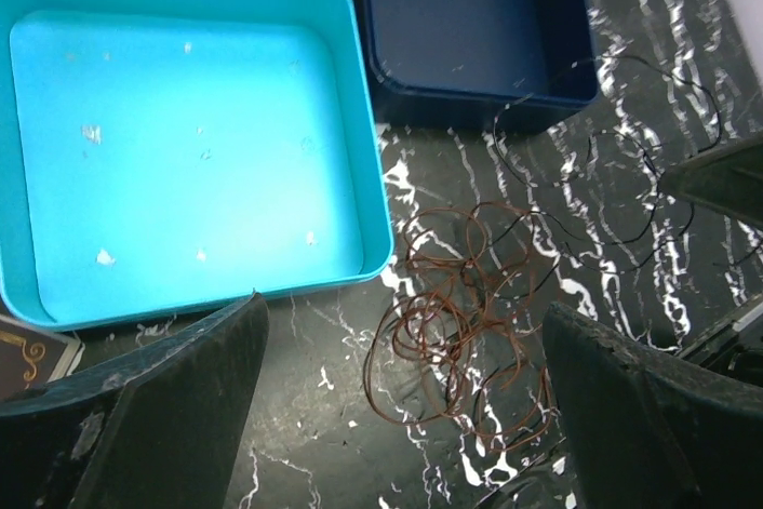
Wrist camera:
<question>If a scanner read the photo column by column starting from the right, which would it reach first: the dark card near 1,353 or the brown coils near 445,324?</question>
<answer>The brown coils</answer>
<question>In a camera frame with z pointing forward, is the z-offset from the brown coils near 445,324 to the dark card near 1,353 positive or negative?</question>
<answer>Negative</answer>
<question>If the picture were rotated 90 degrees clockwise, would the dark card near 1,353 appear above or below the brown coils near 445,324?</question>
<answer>Above</answer>
